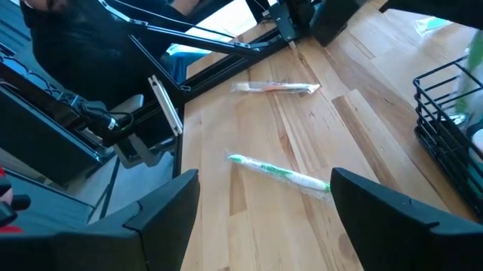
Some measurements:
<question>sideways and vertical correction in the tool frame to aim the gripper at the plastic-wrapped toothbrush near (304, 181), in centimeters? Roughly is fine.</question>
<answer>right by 7 centimeters, down by 12 centimeters</answer>
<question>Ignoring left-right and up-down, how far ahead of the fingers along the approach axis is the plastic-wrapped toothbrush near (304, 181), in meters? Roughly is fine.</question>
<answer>0.20 meters</answer>
